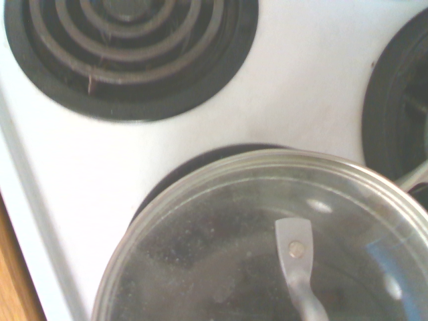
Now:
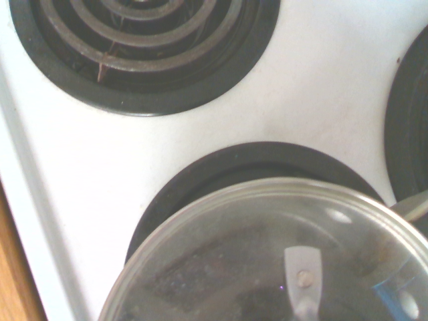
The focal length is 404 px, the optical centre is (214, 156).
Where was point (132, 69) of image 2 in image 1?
[119, 81]
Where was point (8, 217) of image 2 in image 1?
[5, 223]
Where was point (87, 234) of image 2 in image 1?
[80, 237]
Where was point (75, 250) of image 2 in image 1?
[70, 253]
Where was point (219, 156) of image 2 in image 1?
[205, 158]
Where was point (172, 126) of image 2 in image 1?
[159, 132]
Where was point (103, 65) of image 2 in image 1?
[93, 78]
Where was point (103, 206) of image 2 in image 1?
[95, 210]
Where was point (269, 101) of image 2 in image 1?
[251, 106]
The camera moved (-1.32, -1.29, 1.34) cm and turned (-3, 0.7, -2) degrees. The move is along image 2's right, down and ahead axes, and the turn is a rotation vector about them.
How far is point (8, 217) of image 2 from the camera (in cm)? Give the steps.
Same point in image 1: (5, 223)
Lens distortion: small
With the camera's turn undone = (5, 223) rotated by (3, -0.7, 2) degrees = (-2, 194)
Disparity in y = 194 - 217 = -23 px
Pixels from centre = 194 - 156 = 38 px
Depth = (focal length · move down - pixels from centre · move ahead) / disparity = (404 · (-1.29) - 38 · 1.34) / (-23) = (-521.16 - 50.92) / (-23) = -572.08 / (-23) = 24.9 cm
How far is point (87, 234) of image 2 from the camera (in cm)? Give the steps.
Same point in image 1: (80, 237)
Lens distortion: small
With the camera's turn undone = (80, 237) rotated by (3, -0.7, 2) degrees = (73, 211)
Disparity in y = 211 - 234 = -23 px
Pixels from centre = 211 - 156 = 55 px
Depth = (focal length · move down - pixels from centre · move ahead) / disparity = (404 · (-1.29) - 55 · 1.34) / (-23) = (-521.16 - 73.7) / (-23) = -594.86 / (-23) = 25.9 cm
